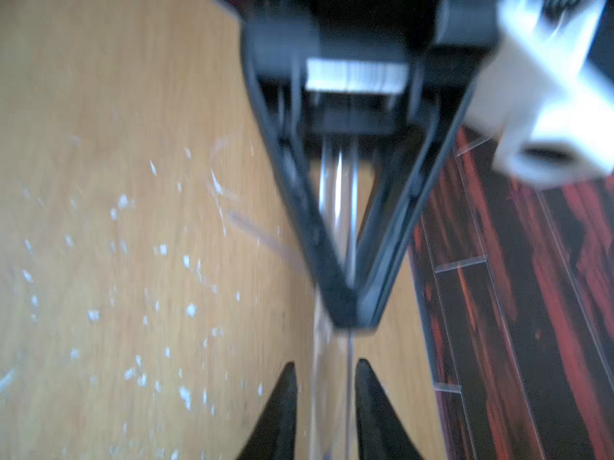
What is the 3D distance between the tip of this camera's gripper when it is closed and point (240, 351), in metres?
0.242

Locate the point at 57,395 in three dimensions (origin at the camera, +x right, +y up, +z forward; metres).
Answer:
(-0.194, -0.120, 0.213)

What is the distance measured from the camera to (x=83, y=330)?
0.763ft

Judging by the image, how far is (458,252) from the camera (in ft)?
1.737

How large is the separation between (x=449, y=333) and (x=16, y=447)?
23.73 inches

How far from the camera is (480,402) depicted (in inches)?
18.34

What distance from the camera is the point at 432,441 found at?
0.471 metres

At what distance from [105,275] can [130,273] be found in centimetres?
1.9

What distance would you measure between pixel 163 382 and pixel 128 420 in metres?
0.033

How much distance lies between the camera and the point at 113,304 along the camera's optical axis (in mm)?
250

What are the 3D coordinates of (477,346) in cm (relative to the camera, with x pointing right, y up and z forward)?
(32.9, -20.9, 48.1)

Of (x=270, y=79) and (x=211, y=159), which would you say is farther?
(x=211, y=159)

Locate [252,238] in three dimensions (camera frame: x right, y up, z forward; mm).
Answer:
(-74, -10, 360)

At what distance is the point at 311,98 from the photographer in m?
0.079

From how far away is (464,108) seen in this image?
0.257 feet

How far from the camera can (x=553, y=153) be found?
102 mm

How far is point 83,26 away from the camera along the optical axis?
0.306 meters

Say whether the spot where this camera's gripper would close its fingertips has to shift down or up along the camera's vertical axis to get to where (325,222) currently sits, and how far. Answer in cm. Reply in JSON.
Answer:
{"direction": "up", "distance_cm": 5.2}

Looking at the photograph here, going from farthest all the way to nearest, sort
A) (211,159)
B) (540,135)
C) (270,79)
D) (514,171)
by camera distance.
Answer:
(211,159), (514,171), (540,135), (270,79)

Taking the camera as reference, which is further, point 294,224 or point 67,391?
point 67,391

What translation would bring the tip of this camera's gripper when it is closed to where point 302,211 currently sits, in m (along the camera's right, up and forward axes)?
(-0.007, 0.055, -0.016)

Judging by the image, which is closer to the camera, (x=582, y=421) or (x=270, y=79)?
(x=270, y=79)

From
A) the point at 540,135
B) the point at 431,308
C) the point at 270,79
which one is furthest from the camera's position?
the point at 431,308

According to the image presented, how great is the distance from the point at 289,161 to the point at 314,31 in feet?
0.109

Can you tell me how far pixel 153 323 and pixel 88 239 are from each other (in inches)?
3.75

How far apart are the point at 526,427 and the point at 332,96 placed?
59.7 cm

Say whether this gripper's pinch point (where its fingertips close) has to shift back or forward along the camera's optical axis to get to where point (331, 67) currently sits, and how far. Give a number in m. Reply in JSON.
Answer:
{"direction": "back", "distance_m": 0.022}
